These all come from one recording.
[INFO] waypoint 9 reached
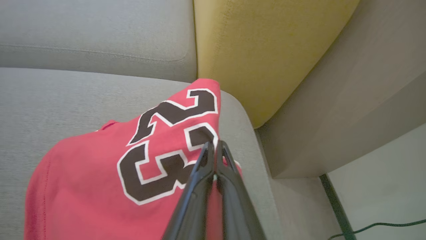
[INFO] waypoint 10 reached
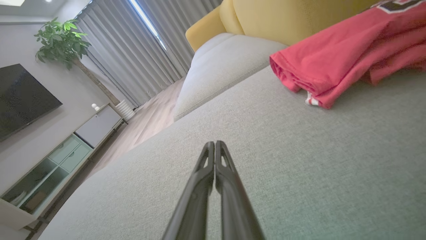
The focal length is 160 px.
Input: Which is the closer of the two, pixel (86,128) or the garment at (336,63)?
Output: The garment at (336,63), it seems.
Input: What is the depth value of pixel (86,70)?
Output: About 287.7 centimetres.
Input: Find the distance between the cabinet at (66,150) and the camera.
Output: 188.3 centimetres from the camera.
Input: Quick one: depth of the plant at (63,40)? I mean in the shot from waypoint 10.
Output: Close to 244.0 centimetres.
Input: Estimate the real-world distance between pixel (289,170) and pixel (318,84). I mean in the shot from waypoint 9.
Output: It's about 31.9 centimetres.
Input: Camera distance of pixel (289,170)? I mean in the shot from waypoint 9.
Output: That's 60.7 centimetres.
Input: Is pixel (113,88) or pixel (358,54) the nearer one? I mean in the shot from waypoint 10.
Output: Closer: pixel (358,54)
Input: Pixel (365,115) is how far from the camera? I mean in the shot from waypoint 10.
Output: The depth is 16.9 centimetres.
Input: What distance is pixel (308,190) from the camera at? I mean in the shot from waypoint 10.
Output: The camera is 15.1 centimetres from pixel (308,190).
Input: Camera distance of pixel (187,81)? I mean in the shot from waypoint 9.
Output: Somewhere near 49.1 centimetres.
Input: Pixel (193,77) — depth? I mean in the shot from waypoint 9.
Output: The camera is 50.1 centimetres from pixel (193,77).
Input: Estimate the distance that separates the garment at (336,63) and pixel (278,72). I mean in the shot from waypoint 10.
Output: Somewhere around 10.9 centimetres.
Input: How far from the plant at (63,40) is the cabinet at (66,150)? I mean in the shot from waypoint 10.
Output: The distance is about 184.8 centimetres.
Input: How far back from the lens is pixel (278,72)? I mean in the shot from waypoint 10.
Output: I'd say 29.4 centimetres.
